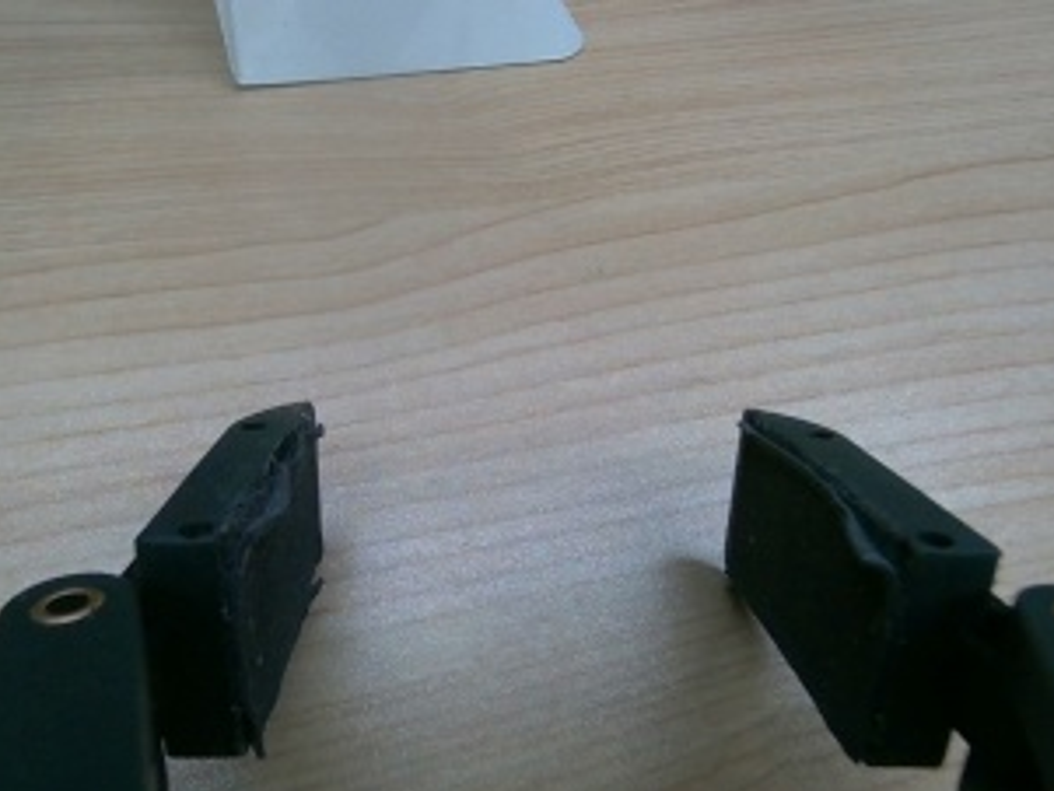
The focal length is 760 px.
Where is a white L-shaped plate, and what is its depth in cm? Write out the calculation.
Position in the image: (299, 43)
Edge pixels: (229, 43), (579, 43)
Span in the image = 579 − 229 = 350 px
Real span ≈ 8.4 cm
Distance = focal length × real span / span in the image = 760 × 8.4 / 350 = 18.2 cm
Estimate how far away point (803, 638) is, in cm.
7.9
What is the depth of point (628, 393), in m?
0.126
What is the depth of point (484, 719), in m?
0.096
